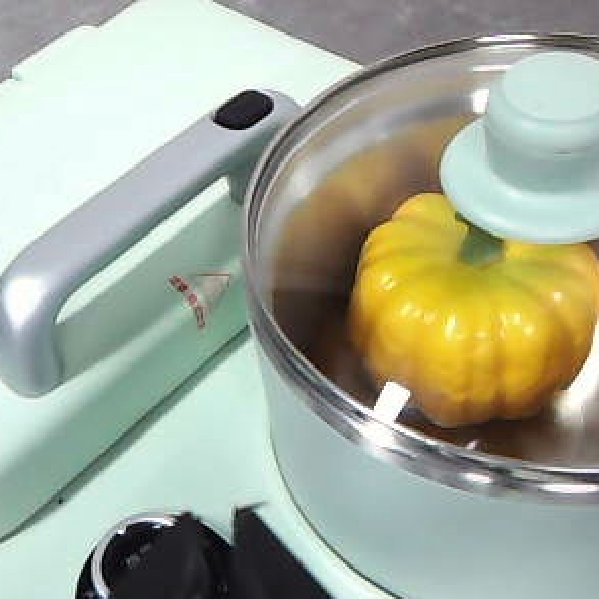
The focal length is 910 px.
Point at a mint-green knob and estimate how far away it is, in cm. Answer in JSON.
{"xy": [547, 171], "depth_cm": 21.6}
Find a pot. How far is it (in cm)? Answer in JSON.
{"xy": [565, 518], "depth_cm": 21.0}
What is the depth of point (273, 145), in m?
0.272
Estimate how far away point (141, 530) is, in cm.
27.8
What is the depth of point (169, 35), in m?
0.422
